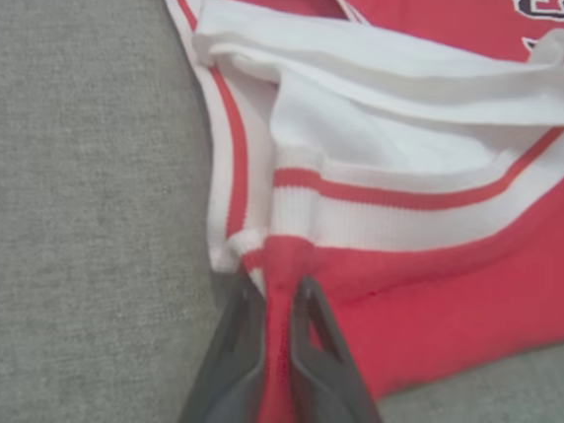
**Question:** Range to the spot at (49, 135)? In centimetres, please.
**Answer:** 12.6 centimetres

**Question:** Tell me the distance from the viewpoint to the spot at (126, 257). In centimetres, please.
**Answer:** 11.1 centimetres

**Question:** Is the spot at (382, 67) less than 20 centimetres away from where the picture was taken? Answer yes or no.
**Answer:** Yes

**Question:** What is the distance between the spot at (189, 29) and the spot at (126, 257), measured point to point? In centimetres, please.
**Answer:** 8.2 centimetres

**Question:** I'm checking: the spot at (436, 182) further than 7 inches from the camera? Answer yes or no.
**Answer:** No

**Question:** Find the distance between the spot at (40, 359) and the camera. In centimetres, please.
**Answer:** 9.5 centimetres

